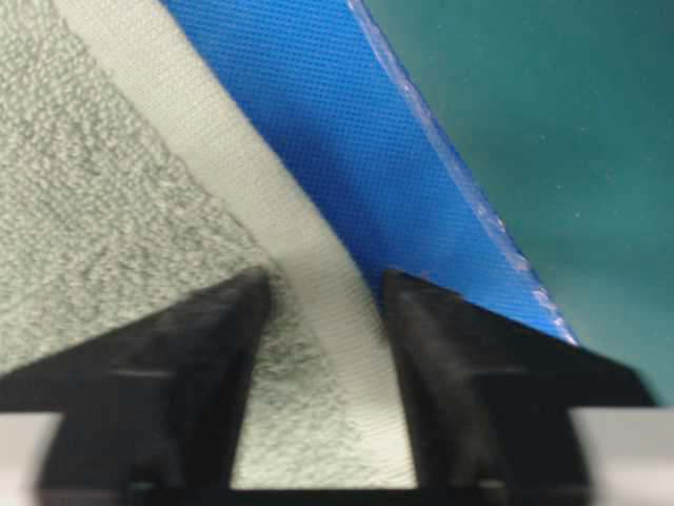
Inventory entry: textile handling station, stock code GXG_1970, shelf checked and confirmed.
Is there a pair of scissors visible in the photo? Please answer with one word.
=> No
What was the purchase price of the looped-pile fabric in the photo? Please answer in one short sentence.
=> The price of the fabric cannot be determined from the photo.
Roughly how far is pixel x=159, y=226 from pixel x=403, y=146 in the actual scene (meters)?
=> 0.053 m.
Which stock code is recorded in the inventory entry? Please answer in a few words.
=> Stock code GXG_1970
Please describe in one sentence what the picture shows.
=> The picture shows a close view of a pale green terry cloth with a smooth hem lying beside a flat, bright blue textured item on a teal surface, with two dark gripper fingers at the bottom.
